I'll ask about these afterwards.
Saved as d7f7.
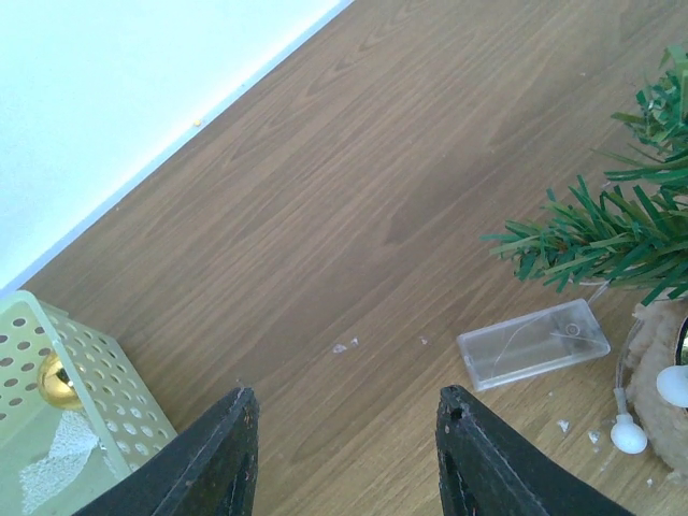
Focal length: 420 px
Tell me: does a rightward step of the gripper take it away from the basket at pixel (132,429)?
Yes.
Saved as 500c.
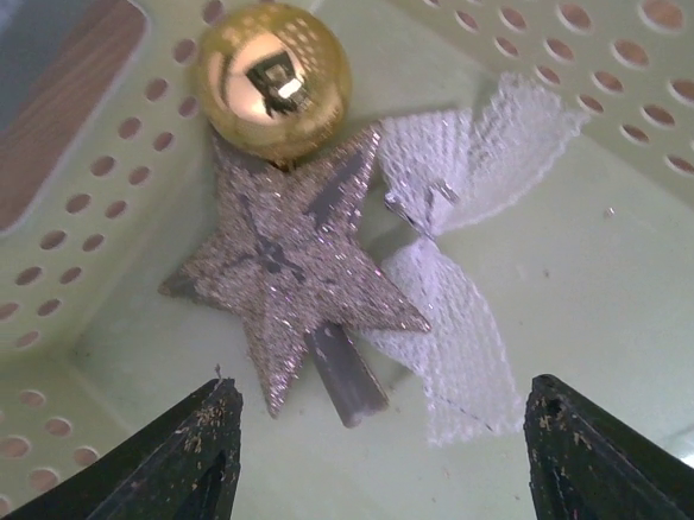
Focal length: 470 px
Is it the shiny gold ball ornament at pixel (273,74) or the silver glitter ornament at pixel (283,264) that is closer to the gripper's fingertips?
silver glitter ornament
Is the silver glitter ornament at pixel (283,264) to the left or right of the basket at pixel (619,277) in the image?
left
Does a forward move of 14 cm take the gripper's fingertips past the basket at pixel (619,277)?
Yes.
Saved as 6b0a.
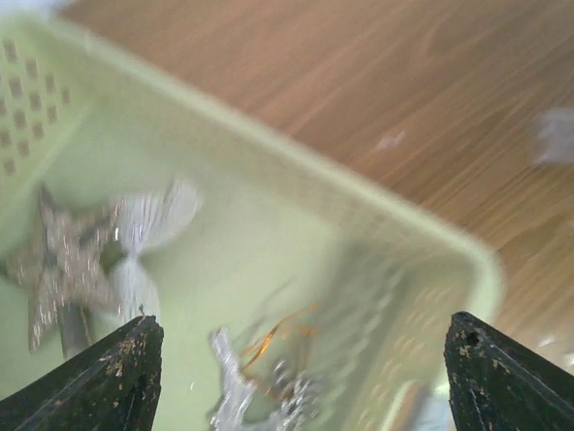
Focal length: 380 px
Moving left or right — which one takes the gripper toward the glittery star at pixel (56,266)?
left
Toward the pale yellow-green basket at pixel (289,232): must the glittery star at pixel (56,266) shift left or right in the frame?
right
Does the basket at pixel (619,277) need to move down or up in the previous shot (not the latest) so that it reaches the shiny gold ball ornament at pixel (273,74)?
up
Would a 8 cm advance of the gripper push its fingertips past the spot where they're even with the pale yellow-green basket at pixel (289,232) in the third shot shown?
No.
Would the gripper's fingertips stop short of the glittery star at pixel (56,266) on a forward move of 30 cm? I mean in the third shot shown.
No.
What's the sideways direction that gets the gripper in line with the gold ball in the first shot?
left
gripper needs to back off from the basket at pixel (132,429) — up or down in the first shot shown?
up
